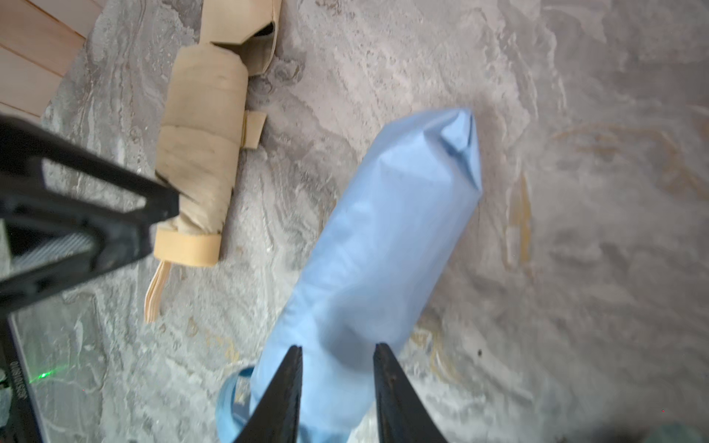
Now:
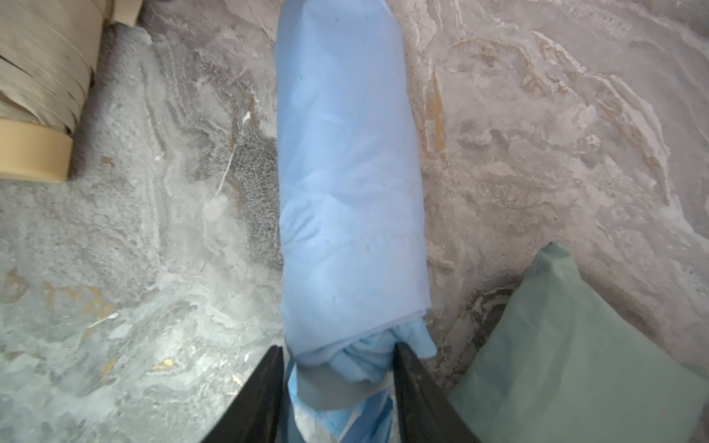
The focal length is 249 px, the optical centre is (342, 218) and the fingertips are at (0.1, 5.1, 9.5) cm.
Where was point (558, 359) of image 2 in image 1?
out of view
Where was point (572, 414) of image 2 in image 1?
out of view
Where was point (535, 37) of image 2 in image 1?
[692, 115]
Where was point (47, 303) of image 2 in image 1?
[207, 343]
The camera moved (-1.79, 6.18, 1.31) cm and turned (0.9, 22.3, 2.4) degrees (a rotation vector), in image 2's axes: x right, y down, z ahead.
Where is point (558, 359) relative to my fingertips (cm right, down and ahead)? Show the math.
Match in image 1: out of view, so can't triangulate
Estimated depth ≈ 10.1 cm
Right of the camera ≈ 8.8 cm
Down from the camera ≈ 5.3 cm
From the fingertips = (right, down, depth) - fingertips = (8.8, 5.3, 10.1) - (0.1, 5.1, 9.5) = (8.7, 0.2, 0.6) cm
Would closing now pinch that exact spot? no
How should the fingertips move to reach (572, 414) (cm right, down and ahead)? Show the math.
Match in image 1: out of view, so can't triangulate
Estimated depth ≈ 9.5 cm
Right of the camera ≈ 8.8 cm
Down from the camera ≈ 7.0 cm
From the fingertips = (right, down, depth) - fingertips = (8.8, 7.0, 9.5) - (0.1, 5.1, 9.5) = (8.7, 1.9, 0.0) cm
Would closing now pinch that exact spot? no
